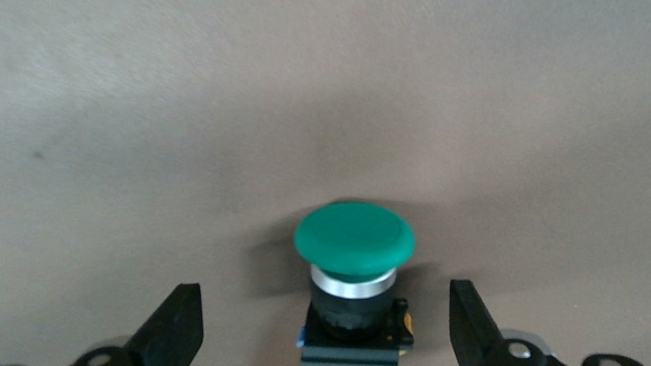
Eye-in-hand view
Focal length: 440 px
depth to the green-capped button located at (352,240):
136 mm
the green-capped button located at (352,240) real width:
38 mm
